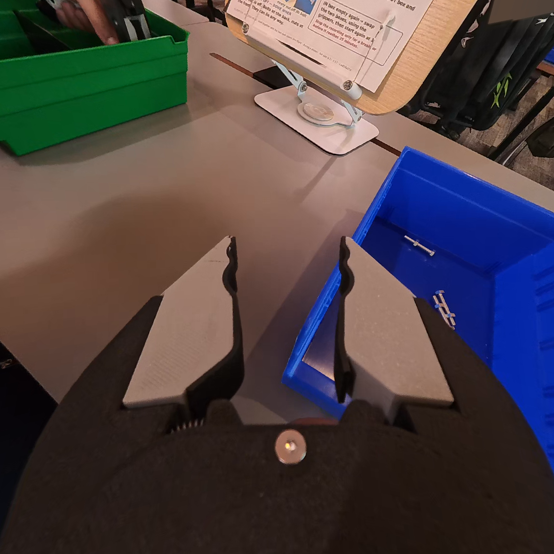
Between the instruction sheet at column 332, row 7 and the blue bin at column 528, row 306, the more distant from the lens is the instruction sheet.
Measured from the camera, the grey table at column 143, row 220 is 320 mm away.
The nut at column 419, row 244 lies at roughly 356 mm from the camera.
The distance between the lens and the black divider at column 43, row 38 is 377 mm.
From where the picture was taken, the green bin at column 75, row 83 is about 326 mm away.
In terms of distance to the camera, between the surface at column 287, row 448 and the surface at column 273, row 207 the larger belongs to the surface at column 273, row 207.
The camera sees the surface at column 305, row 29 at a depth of 356 mm.
